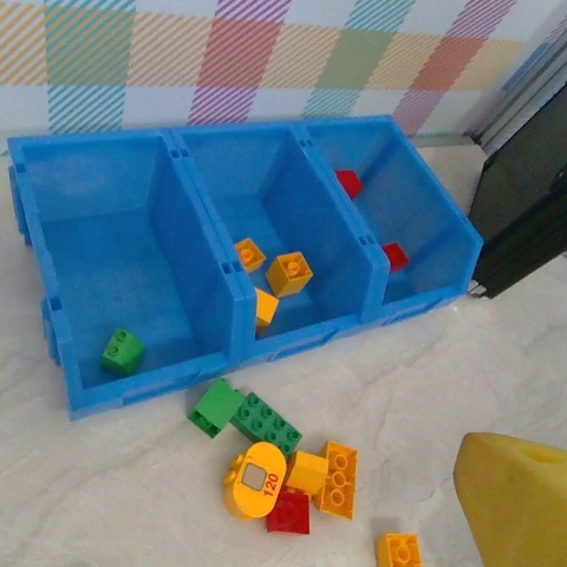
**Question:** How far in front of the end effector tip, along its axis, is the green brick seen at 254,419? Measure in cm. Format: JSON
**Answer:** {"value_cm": 26.5}

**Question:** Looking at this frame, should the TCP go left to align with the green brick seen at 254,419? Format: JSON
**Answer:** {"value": false}

